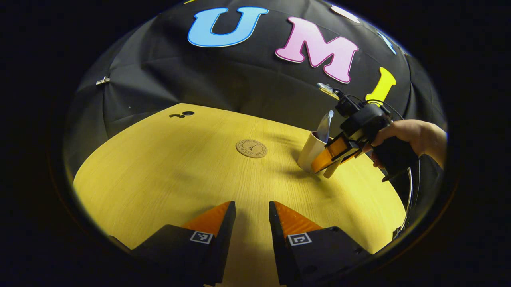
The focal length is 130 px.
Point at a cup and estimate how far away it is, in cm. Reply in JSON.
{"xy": [311, 151], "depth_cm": 30.7}
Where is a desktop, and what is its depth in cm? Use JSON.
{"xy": [159, 171], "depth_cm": 20.2}
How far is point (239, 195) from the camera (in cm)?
21.4
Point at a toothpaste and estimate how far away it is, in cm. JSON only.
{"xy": [323, 128], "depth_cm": 30.1}
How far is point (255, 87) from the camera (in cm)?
48.7
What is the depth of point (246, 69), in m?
0.423
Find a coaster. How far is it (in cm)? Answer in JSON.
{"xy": [251, 148], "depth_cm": 35.7}
